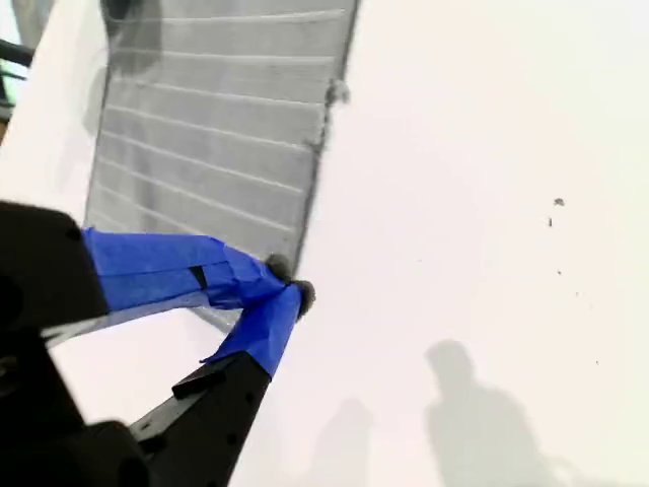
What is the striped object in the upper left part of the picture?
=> A grey cloth with pale stripes
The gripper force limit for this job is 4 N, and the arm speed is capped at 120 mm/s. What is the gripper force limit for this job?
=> 4 N
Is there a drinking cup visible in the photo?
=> No
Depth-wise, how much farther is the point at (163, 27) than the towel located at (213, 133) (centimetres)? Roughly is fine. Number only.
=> 7
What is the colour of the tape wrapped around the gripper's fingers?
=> Blue
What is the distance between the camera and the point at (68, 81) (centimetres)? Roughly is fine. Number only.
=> 57
